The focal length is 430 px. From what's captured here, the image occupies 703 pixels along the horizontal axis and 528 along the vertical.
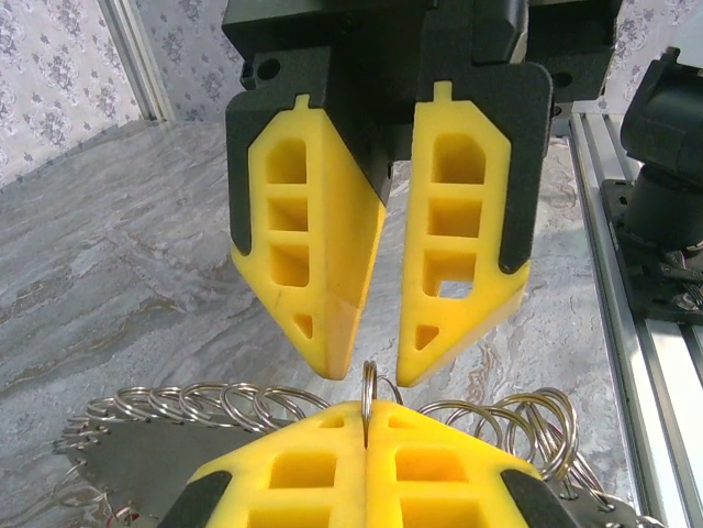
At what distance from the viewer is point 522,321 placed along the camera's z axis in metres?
0.323

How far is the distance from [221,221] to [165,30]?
471 millimetres

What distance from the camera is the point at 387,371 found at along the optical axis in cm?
29.8

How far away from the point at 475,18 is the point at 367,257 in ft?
0.223

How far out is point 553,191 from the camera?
462 mm

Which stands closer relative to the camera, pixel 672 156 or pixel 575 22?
pixel 575 22

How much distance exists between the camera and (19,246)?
45.7 cm

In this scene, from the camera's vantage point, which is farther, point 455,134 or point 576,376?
point 576,376

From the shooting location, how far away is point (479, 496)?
5.8cm

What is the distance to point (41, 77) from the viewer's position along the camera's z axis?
62.2 cm

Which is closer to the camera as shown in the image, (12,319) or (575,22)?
(575,22)

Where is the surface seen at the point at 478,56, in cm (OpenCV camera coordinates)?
(2.4, -4.1, 8.5)

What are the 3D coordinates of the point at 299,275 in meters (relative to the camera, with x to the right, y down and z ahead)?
(-0.015, 0.003, 0.111)

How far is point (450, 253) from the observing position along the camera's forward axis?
0.090 m

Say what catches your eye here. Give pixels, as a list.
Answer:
- keyring (368, 383)

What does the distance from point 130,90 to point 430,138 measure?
0.860m

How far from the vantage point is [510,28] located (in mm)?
83

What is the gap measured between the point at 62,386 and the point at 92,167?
15.82 inches
